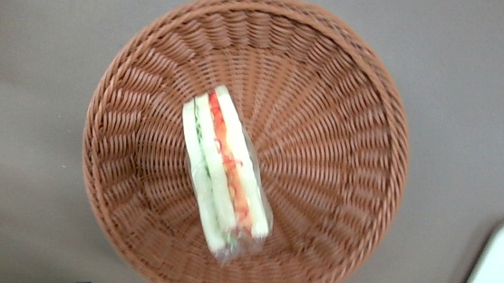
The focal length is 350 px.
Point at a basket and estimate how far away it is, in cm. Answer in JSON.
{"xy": [343, 91], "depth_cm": 32.8}
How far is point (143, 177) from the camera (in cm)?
36.3
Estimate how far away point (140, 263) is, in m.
0.337
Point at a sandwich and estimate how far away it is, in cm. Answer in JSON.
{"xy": [224, 172], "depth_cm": 27.0}
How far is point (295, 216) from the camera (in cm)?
36.7
